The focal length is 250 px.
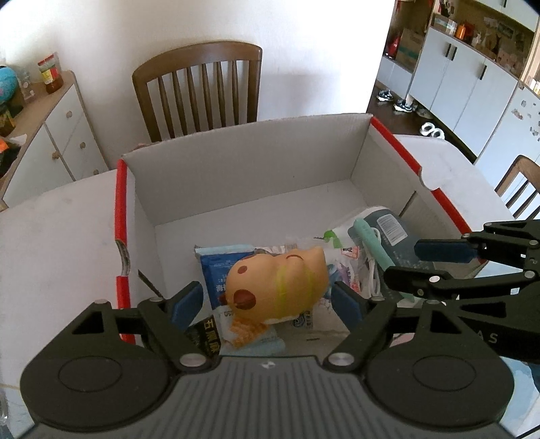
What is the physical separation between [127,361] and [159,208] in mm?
232

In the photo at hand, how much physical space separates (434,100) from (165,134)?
226.5cm

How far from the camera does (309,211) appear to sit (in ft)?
1.013

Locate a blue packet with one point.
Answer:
(219,270)

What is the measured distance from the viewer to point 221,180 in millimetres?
266

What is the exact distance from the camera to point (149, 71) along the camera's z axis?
2.037 ft

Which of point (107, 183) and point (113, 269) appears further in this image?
point (107, 183)

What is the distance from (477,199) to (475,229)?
9.0 cm

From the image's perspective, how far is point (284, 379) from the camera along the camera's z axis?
52mm

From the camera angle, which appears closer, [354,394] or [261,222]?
[354,394]

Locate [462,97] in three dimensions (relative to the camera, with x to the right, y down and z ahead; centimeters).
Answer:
(162.6, -106.4, 142.1)

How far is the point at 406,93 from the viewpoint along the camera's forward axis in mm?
2042

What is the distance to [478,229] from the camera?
1.030 feet

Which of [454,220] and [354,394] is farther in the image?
[454,220]

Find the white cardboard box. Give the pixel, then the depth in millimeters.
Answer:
(236, 176), 269 millimeters

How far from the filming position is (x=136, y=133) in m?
0.902

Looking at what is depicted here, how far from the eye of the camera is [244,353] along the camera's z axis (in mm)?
167

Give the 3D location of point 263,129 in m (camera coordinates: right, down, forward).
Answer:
(-0.004, -0.093, 0.233)

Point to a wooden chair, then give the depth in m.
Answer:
(207,52), 0.693 m

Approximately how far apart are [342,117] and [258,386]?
0.879ft
